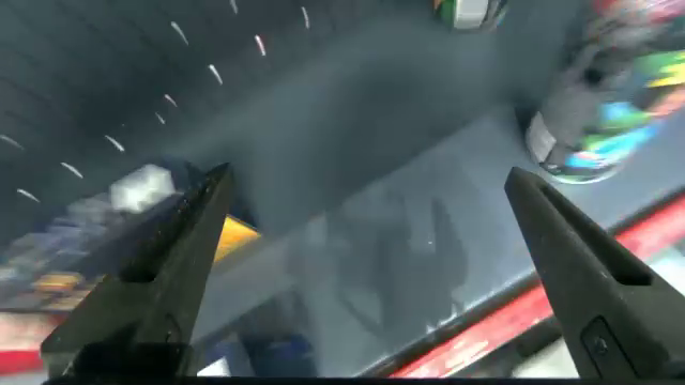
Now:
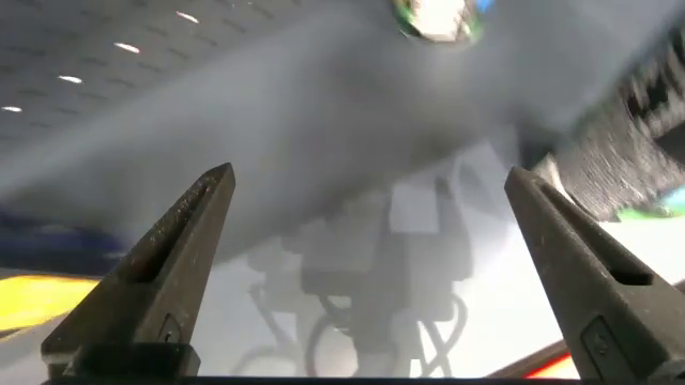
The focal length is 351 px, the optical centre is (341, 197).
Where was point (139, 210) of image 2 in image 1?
[251, 179]
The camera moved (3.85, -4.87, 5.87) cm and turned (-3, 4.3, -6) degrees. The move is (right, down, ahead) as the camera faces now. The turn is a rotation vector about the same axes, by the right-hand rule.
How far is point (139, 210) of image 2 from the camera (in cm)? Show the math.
Same point in image 1: (251, 179)
Lens distortion: small
Without the rotation = (251, 179) rotated by (3, -4.3, 6) degrees = (225, 149)
Disparity in x = 225 - 139 = 86 px
Pixels from centre = 225 - 341 = -116 px
Depth = (focal length * move right - pixels from centre * move ahead) / disparity = (351 * 3.85 - (-116) * 5.87) / 86 = (1351.35 - (-680.92)) / 86 = 2032.27 / 86 = 23.6 cm
